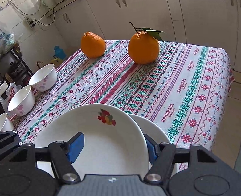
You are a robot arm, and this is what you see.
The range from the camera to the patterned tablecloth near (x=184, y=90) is 10.2 inches.
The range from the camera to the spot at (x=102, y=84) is 13.9 inches.
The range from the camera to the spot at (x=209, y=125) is 7.6 inches.
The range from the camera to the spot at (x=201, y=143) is 7.0 inches.
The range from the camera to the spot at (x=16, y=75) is 52.5 inches.
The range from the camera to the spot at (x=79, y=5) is 46.3 inches.
